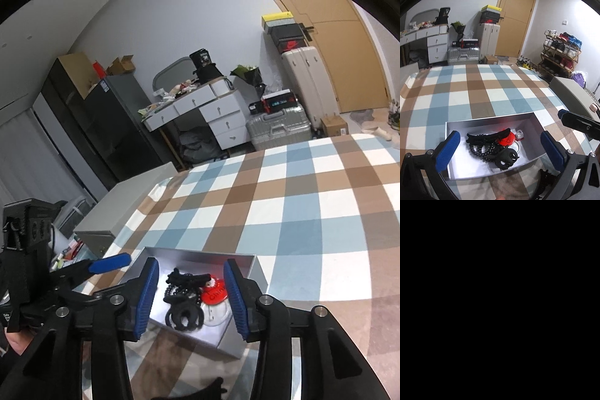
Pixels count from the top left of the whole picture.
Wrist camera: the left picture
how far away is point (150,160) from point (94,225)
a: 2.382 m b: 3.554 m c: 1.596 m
c
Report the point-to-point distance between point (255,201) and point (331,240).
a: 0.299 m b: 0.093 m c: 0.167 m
c
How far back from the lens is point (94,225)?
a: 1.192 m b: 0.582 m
b
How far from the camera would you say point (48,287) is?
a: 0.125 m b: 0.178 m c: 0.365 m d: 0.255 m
a
